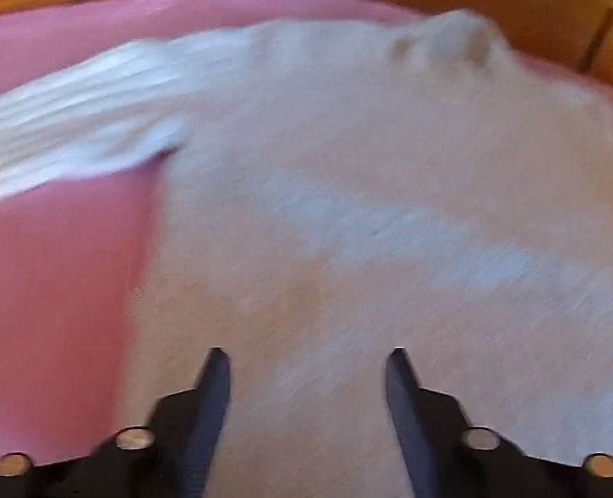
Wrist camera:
How far from the camera would you say pixel [101, 396] is? Round it. 0.15 meters
How far from the camera would you say pixel [361, 118] is? Round it. 0.25 meters
How far from the camera would you say pixel [346, 200] is? Round it. 0.22 meters
How far from the camera would you say pixel [129, 124] is? Round it. 0.24 meters
How far from the camera would you say pixel [429, 493] is? Round it. 0.07 meters
How far from the camera would you say pixel [99, 353] is? Round it. 0.16 meters
